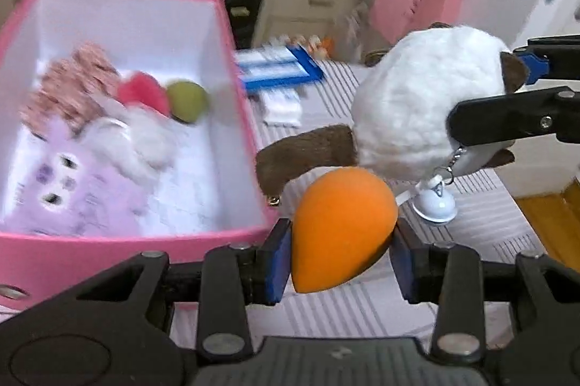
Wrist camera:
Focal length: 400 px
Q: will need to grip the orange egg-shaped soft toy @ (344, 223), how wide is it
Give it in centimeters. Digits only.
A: 3.5
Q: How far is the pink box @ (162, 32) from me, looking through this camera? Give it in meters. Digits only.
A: 0.381
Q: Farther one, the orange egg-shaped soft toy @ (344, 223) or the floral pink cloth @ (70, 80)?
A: floral pink cloth
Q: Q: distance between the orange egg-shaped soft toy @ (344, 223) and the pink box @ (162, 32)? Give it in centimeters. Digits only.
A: 33.9
